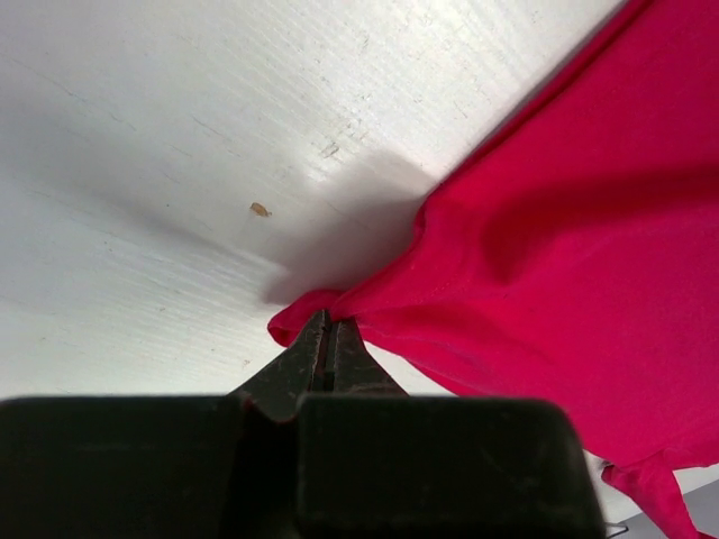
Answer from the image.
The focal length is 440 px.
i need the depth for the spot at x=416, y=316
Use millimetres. 183
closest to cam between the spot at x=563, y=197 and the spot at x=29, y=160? spot at x=29, y=160
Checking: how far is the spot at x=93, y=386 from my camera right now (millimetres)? 180
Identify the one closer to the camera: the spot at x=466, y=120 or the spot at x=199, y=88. spot at x=199, y=88
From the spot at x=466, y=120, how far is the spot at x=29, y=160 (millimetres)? 120
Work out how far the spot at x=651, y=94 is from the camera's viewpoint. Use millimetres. 139
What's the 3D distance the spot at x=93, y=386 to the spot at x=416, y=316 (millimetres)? 136
